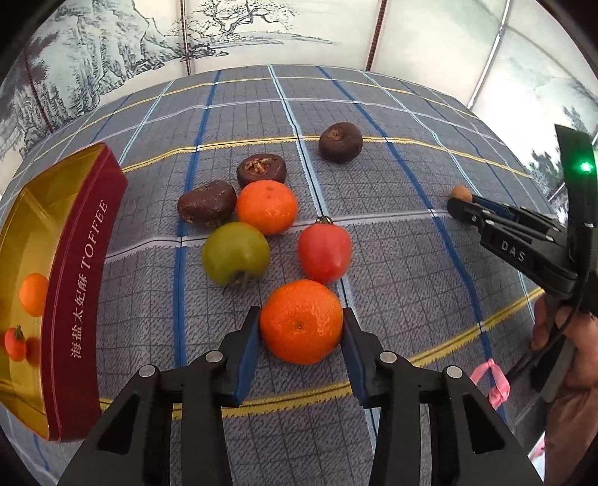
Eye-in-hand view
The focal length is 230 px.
[request] what depth is the tomato @ (324, 248) at
In cm, please. Number only.
[reply] 12.2
[request] Determine whether the tomato @ (324, 248) is wider than 1.3 cm.
[reply] yes
